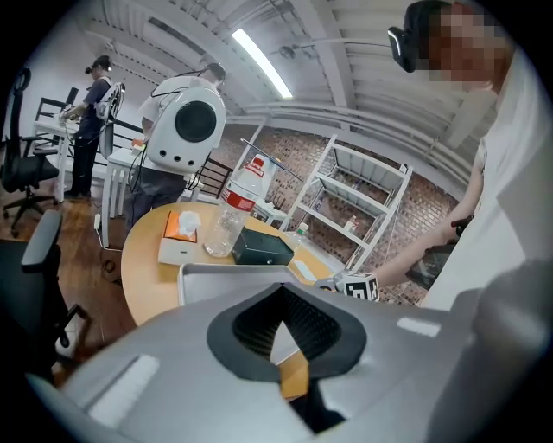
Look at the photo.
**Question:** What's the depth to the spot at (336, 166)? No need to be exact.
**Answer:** 187 cm

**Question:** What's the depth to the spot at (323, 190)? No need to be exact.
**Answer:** 198 cm

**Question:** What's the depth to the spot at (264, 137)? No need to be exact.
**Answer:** 288 cm

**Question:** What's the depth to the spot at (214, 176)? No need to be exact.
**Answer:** 291 cm

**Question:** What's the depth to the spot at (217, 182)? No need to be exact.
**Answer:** 296 cm

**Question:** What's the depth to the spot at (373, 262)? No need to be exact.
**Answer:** 152 cm

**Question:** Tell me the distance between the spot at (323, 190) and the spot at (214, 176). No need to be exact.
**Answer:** 253 cm

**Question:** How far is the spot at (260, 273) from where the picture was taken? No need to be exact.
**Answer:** 42 cm

